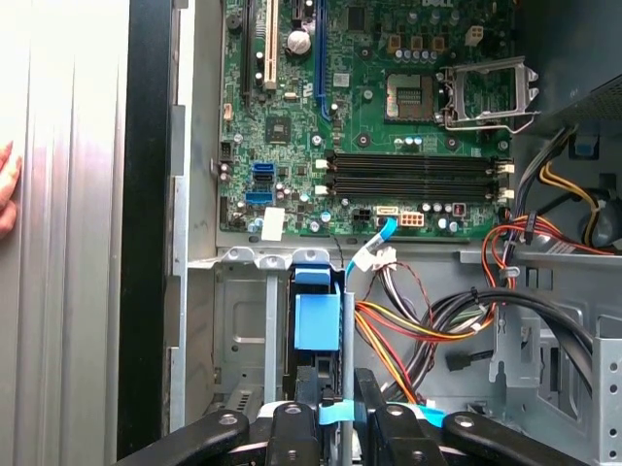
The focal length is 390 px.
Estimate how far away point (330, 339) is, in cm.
18.1
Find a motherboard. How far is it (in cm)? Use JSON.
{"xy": [351, 130], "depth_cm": 32.5}
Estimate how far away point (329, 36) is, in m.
0.328
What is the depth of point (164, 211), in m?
0.165
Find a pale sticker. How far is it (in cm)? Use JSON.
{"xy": [275, 214], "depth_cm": 26.6}
